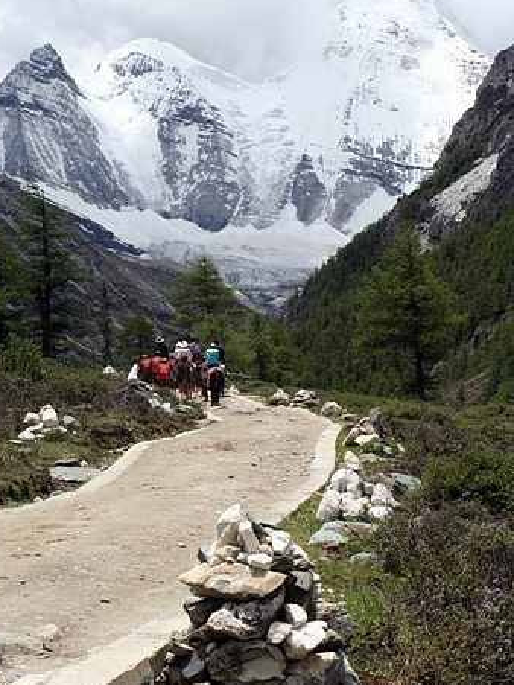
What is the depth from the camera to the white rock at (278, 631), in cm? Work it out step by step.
Opposite edges: (266, 633), (291, 632)
Actual size parallel to the image plane ≈ 19.0 cm
Size in pixels = √((291 − 266)² + (633 − 632)²) = 25 px
Focal length ≈ 990 px
Distance from the camera = focal length × actual size / size in pixels = 990 × 19.0 / 25 = 752.4 cm
